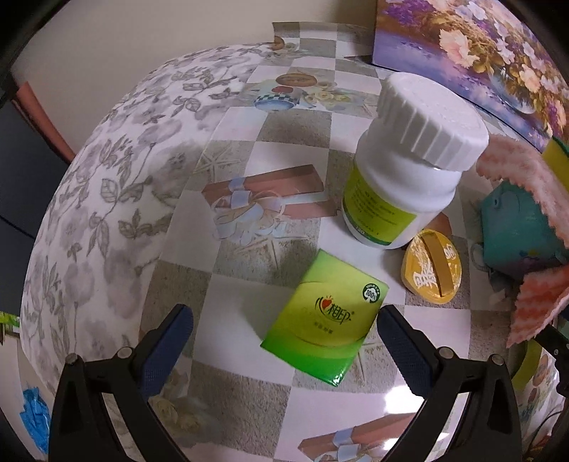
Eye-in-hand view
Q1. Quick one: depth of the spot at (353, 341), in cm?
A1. roughly 10.2 centimetres

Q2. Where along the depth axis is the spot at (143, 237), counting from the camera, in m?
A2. roughly 0.159 metres

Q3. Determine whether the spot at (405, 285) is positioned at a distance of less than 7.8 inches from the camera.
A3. yes

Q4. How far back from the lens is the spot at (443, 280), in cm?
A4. roughly 11.5 centimetres

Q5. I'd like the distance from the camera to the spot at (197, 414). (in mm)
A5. roughly 108 millimetres

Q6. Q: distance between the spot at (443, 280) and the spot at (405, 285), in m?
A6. roughly 0.028 metres

